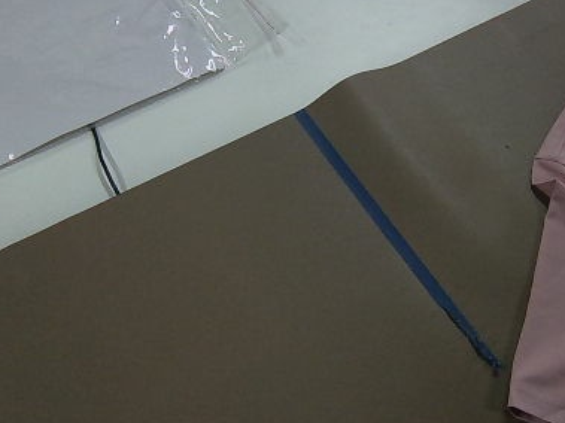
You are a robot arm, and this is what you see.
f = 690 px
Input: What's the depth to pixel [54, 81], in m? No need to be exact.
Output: Roughly 0.72 metres.
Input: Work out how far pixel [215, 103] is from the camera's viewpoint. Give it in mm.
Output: It's roughly 701 millimetres from the lens.
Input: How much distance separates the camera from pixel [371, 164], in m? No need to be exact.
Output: 0.52 metres, roughly.
